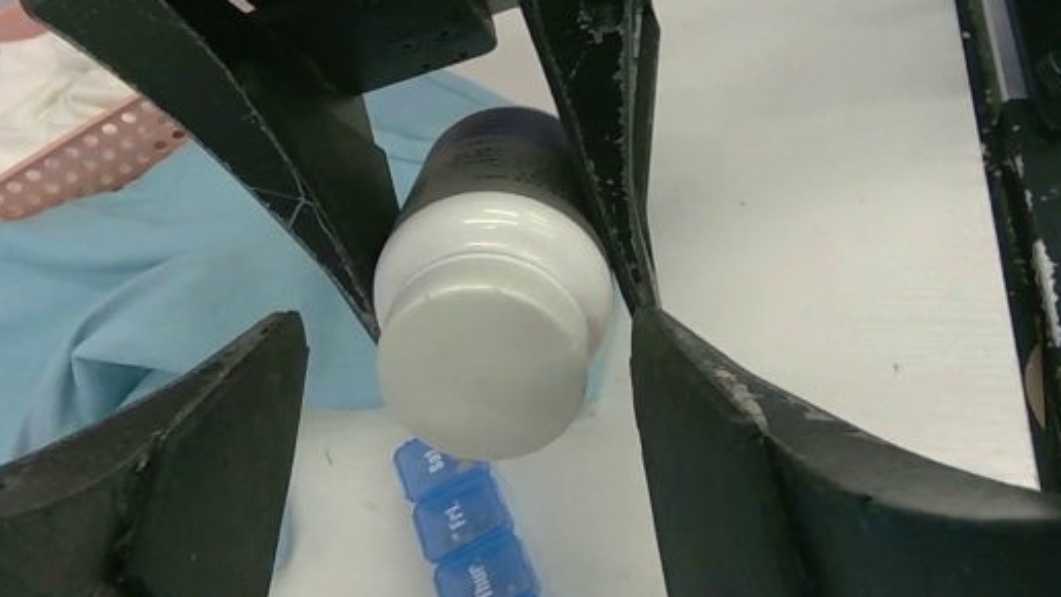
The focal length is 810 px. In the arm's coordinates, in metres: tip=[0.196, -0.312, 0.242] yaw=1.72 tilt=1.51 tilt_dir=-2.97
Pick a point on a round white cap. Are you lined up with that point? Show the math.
Round white cap: pixel (486, 340)
Where the gripper would land if lowered vertically: (464, 324)
Offset right in the image ≈ 0.006 m
Offset up in the image ≈ -0.007 m
Image right, in the arm's axes = (cos(yaw), sin(yaw)) = (cos(1.72), sin(1.72)) = (-0.149, 0.989)
Image up, in the arm's axes = (-sin(yaw), cos(yaw)) = (-0.989, -0.149)
Move = offset right × image right + offset up × image up = 0.006 × (-0.149, 0.989) + (-0.007) × (-0.989, -0.149) = (0.006, 0.007) m
Goal = tip + move = (0.196, -0.312) + (0.006, 0.007) = (0.202, -0.305) m
Distance to move = √(0.006² + 0.007²) = 0.009 m
Lined up (within 0.02 m)? 0.009 < 0.02, so yes
